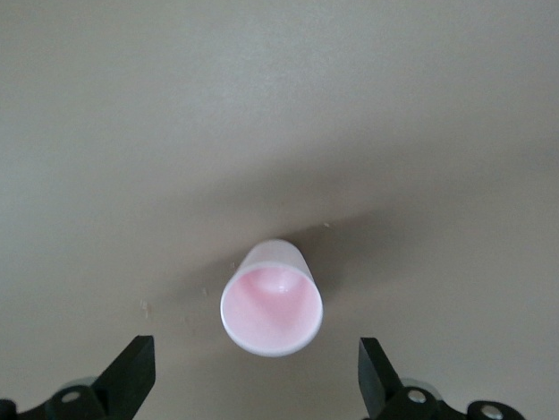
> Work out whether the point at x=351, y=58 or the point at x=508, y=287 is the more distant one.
The point at x=508, y=287
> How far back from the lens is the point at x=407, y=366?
36.5 centimetres
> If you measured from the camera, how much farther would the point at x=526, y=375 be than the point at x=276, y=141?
6.0 centimetres
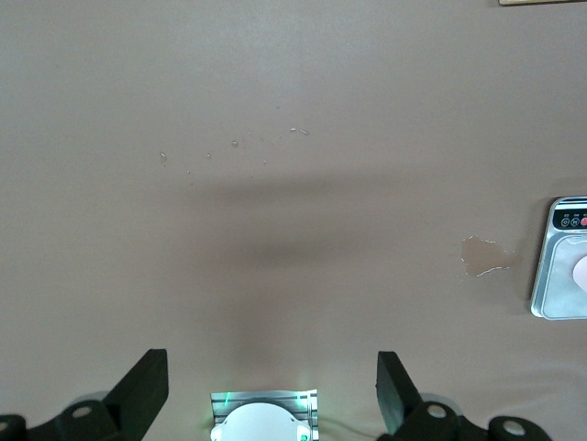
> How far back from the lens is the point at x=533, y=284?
57.9 centimetres
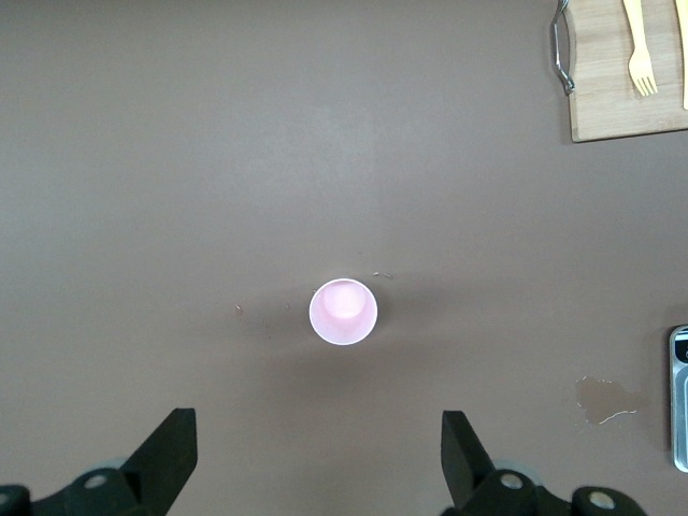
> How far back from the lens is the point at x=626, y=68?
50.9 centimetres
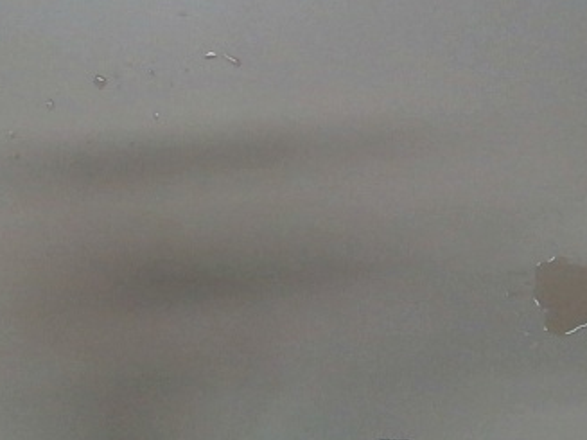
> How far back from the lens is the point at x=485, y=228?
57.1 centimetres
